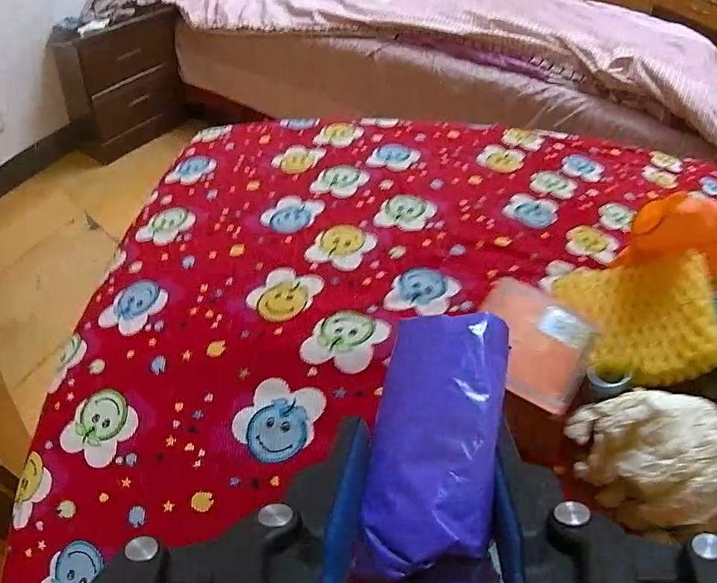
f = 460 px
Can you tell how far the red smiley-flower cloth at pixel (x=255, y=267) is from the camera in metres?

0.256m

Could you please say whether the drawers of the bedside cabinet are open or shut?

Shut

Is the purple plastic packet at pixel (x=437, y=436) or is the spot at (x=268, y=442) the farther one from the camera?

the spot at (x=268, y=442)

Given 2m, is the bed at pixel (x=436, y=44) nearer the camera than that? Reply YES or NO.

YES

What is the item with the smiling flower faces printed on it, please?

It is a red cloth covering the surface in front of the gripper.

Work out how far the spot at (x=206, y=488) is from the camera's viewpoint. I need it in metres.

0.165m

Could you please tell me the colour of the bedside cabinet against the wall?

Dark brown

